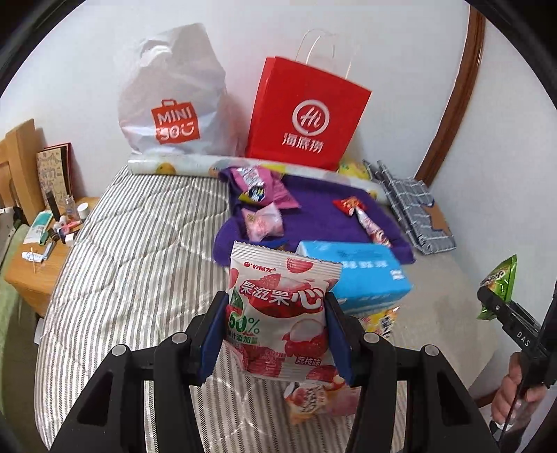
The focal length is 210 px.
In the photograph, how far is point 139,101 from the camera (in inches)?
10.66

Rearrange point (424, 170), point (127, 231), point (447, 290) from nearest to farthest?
point (127, 231) < point (447, 290) < point (424, 170)

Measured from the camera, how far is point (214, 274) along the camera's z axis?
0.842ft

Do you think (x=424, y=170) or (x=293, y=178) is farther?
(x=424, y=170)

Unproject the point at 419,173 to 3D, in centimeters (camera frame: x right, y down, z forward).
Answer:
(58.6, -27.8, 69.2)

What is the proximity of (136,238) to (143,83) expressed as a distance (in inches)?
10.61

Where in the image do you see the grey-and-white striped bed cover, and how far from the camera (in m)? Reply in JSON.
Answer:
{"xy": [132, 264], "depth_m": 0.228}

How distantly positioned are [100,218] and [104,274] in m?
0.118

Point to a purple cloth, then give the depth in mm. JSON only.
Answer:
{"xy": [320, 216], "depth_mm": 402}

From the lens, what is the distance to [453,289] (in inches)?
14.41

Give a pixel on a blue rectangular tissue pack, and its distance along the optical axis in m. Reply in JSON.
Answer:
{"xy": [362, 275], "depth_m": 0.236}

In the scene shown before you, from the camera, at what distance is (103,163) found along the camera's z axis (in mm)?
461

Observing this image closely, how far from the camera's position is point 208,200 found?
1.171 ft

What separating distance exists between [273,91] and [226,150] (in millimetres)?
160

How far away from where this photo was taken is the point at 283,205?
1.177 feet

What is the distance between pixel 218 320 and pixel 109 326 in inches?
6.97

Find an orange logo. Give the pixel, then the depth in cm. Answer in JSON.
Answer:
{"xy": [173, 101], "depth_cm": 29.0}

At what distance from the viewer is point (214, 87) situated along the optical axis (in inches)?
11.81

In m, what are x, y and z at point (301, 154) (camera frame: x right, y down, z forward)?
(0.062, -0.205, 0.467)

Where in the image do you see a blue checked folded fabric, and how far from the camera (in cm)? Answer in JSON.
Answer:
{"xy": [407, 206], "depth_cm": 46.0}

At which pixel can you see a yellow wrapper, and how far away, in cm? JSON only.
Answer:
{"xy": [381, 322], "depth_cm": 20.2}

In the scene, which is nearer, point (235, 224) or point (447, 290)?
point (235, 224)

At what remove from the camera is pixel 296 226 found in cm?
35.9
